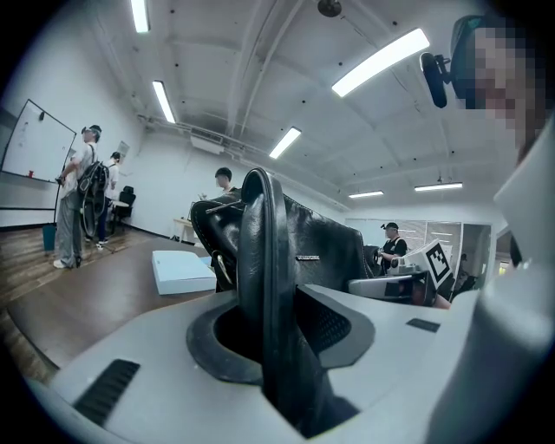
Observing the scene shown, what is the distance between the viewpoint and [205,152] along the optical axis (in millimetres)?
3472

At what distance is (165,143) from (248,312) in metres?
5.01

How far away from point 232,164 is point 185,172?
1477mm

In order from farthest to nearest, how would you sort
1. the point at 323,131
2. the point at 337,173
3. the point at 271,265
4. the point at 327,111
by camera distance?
1. the point at 337,173
2. the point at 323,131
3. the point at 327,111
4. the point at 271,265

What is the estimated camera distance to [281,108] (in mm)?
2336

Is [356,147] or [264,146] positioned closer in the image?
[356,147]

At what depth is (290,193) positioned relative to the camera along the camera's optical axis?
452.6cm

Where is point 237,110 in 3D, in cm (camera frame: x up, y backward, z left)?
(245.4, -230.1, 90.2)

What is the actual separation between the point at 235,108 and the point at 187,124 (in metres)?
1.25

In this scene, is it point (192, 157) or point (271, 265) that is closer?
point (271, 265)

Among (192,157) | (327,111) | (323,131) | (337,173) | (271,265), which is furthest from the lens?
(337,173)

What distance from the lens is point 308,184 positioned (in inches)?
184.90

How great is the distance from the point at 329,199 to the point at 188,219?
4558 millimetres

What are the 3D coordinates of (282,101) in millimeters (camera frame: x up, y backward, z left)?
(2489, -2150, -85)

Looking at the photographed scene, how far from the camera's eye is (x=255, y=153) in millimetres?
3842

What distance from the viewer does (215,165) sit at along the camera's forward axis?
3.63 meters

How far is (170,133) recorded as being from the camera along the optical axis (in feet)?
9.46

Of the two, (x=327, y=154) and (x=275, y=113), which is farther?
(x=327, y=154)

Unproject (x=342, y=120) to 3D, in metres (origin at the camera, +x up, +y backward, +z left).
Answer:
(2.216, -2.257, -1.390)

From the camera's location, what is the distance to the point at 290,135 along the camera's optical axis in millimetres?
2100

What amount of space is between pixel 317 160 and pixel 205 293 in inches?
180.77

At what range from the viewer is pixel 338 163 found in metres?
3.87

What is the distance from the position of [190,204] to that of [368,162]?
5434 mm
